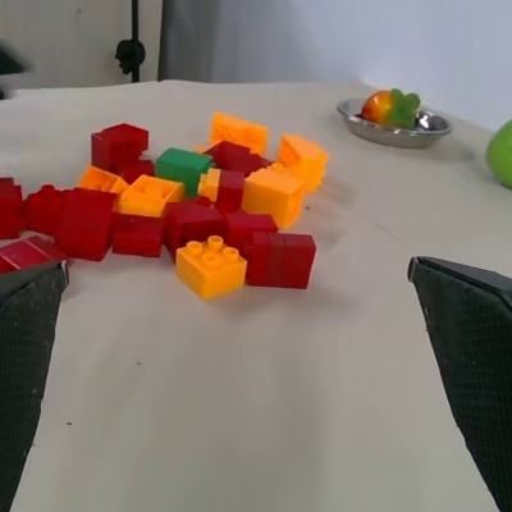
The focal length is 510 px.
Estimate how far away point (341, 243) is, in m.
0.38
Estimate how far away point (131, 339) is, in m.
0.26
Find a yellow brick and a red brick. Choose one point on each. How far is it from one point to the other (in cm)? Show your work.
Yellow brick: at (209, 268), depth ≈ 29.7 cm
Red brick: at (279, 260), depth ≈ 31.2 cm
Offset in the image plane ≈ 4.3 cm
Depth offset = 31.2 - 29.7 = 1.5 cm
Straight-line distance = √(offset in the image plane² + depth offset²) = √(4.3² + 1.5²) = 4.6 cm
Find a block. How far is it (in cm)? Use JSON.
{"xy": [183, 169], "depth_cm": 39.4}
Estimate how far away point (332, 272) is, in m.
0.34
